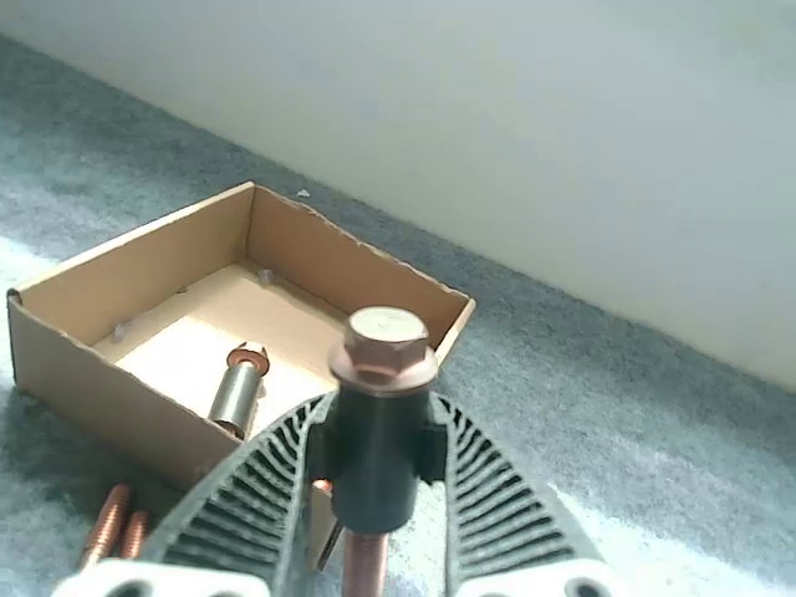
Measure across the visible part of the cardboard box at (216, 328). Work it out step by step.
True size ≈ 17.2 cm
Endpoints: (56, 409), (377, 249)
Apparent size = √((377 − 56)² + (409 − 249)²) = 359 px
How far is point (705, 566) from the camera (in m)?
0.281
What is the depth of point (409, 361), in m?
0.103
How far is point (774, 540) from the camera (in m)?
0.312
